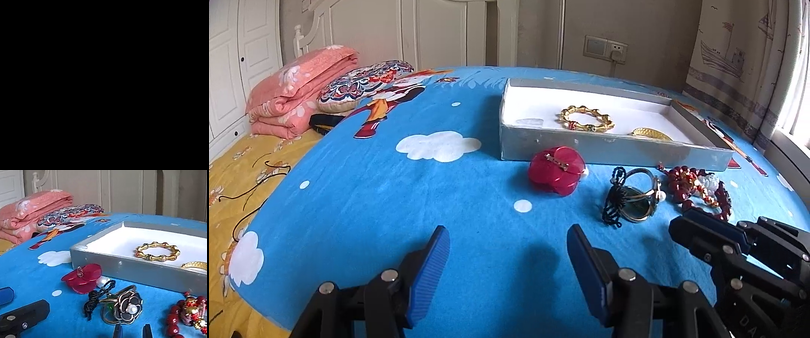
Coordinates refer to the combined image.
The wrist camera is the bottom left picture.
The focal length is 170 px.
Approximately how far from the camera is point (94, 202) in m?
1.22

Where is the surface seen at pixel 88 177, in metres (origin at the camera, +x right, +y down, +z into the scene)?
(-0.130, -0.568, 1.190)

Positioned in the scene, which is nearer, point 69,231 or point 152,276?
point 152,276

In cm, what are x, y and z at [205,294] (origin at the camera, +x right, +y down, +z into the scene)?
(10.9, 4.0, 15.9)

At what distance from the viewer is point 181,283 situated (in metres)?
0.17

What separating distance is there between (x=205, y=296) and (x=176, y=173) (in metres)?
0.81

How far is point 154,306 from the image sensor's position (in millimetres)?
163

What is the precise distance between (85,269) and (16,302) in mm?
101

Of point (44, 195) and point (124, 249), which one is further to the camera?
point (44, 195)

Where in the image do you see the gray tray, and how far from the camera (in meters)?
[187,277], 0.164 meters

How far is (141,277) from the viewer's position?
0.20 m

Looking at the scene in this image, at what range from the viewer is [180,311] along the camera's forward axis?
14.0 centimetres

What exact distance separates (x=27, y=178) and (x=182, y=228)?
88.23 inches

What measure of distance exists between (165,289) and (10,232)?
1276 millimetres

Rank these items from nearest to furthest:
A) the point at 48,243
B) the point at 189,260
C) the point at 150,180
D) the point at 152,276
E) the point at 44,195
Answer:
the point at 152,276 < the point at 189,260 < the point at 48,243 < the point at 150,180 < the point at 44,195

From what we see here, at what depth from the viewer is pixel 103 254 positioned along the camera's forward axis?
21.5 centimetres

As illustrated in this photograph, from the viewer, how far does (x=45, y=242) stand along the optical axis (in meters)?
0.41

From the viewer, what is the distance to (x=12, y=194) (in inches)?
77.87
